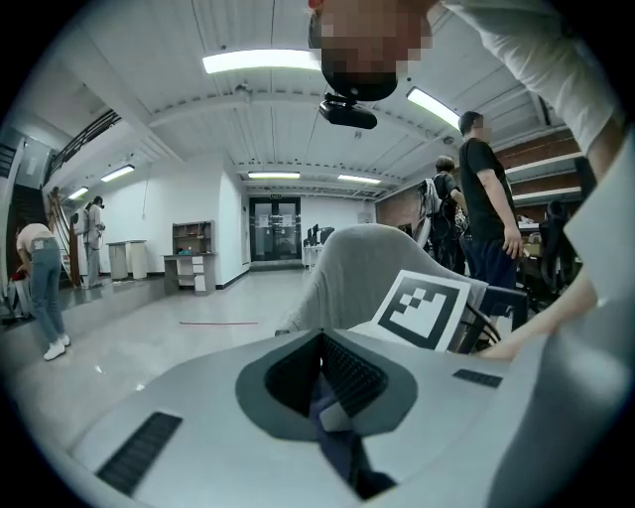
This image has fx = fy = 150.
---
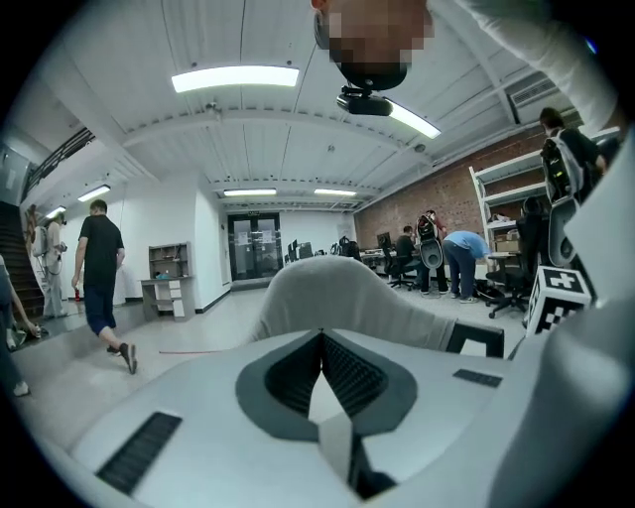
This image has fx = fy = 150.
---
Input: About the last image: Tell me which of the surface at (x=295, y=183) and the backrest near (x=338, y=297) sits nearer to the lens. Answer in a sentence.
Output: In the comparison between the surface at (x=295, y=183) and the backrest near (x=338, y=297), the closer to the camera is the backrest near (x=338, y=297).
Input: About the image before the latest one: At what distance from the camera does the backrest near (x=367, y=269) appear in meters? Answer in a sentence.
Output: The depth of the backrest near (x=367, y=269) is 0.38 m.
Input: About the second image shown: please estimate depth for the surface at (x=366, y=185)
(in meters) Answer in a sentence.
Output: The camera is separated from the surface at (x=366, y=185) by 4.24 m.
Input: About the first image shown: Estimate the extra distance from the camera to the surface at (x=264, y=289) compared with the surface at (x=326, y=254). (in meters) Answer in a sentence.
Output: Relative to the surface at (x=326, y=254), the surface at (x=264, y=289) is further back by 2.34 m.
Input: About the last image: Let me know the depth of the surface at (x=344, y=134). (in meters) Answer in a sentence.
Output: The surface at (x=344, y=134) sits 1.95 m from the camera.
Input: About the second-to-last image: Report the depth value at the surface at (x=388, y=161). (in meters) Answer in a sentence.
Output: Seen from the camera, the surface at (x=388, y=161) lies at a depth of 3.26 m.
